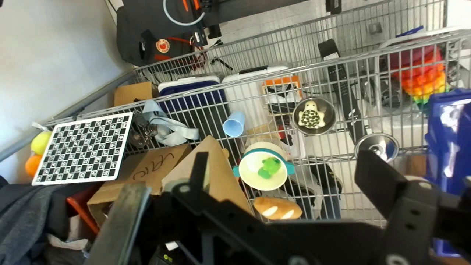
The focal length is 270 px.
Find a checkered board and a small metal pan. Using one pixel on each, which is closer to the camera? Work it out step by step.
Checkered board: at (82, 150), depth ≈ 78.0 cm
Small metal pan: at (328, 114), depth ≈ 61.3 cm
Depths: 61.3 < 78.0
Closer to the camera: small metal pan
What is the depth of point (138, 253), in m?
0.085
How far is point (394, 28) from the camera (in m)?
1.046
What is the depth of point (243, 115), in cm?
69.3
